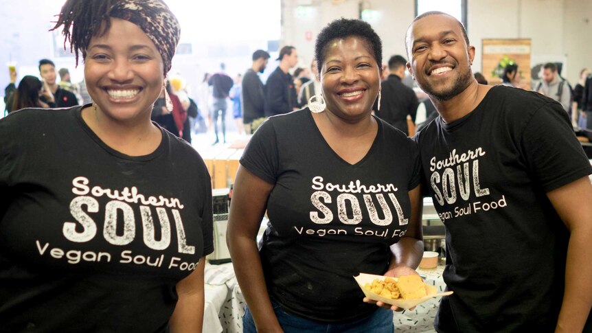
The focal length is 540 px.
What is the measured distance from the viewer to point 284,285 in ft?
5.63

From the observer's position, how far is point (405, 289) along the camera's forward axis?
151 cm

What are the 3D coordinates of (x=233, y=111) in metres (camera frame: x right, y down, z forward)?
(-1.42, -1.24, 12.17)

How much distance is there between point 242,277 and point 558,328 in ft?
3.08

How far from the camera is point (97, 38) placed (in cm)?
127

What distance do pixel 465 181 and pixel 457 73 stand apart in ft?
1.14

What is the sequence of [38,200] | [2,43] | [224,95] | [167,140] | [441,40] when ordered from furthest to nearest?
[224,95] > [2,43] > [441,40] > [167,140] > [38,200]

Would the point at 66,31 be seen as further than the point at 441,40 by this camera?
No

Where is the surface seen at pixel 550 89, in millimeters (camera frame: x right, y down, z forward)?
(4486, -1356, 9484)

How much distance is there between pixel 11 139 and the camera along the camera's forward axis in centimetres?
119

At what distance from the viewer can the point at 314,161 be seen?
1.67 metres

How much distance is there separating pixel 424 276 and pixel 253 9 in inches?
402

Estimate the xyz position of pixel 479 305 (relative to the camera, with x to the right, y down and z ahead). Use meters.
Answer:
(0.54, 0.41, 1.59)

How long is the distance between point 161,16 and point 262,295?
2.96 feet

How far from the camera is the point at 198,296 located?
1.49 metres

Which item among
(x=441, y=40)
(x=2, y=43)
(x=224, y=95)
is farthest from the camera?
(x=224, y=95)

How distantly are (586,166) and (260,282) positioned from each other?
3.31 feet

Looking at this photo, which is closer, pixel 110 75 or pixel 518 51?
pixel 110 75

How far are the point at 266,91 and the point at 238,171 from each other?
551 cm

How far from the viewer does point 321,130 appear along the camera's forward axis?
1754mm

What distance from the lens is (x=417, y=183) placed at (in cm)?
177

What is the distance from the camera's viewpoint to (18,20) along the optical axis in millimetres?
8570

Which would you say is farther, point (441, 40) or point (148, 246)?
point (441, 40)
